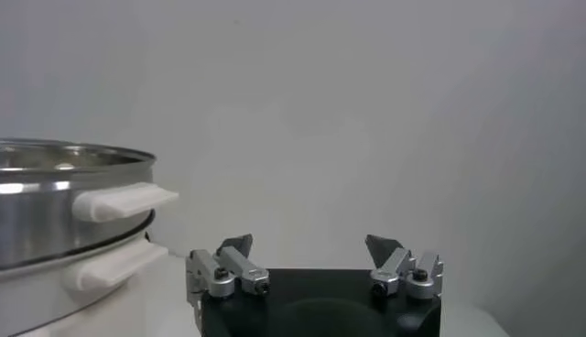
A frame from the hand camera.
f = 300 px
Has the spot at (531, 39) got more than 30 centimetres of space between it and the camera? Yes
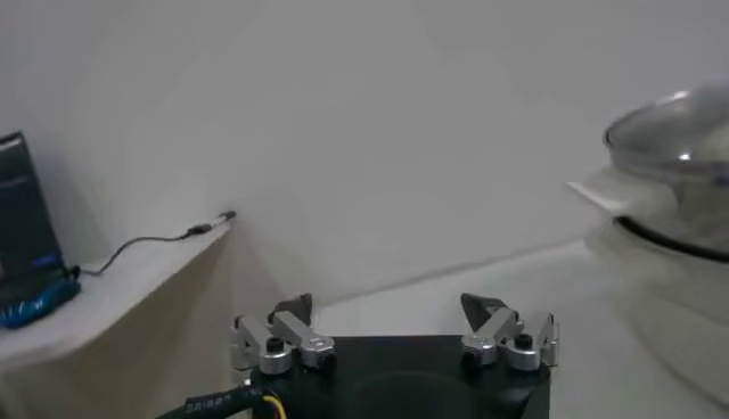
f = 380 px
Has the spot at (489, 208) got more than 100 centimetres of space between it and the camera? No
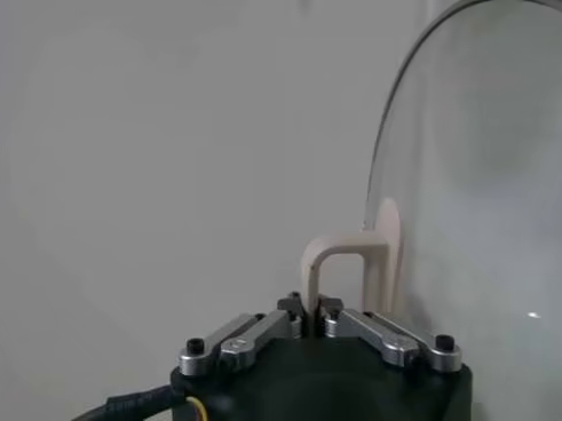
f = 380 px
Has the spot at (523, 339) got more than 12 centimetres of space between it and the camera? Yes
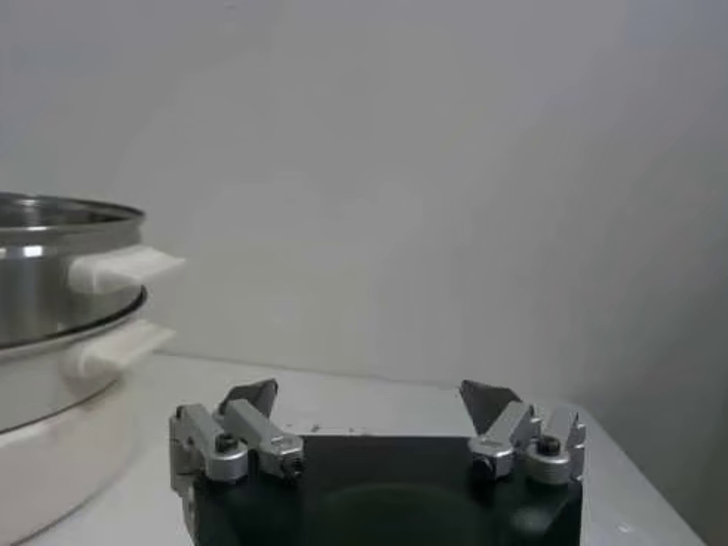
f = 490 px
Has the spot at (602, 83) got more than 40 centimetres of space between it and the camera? Yes
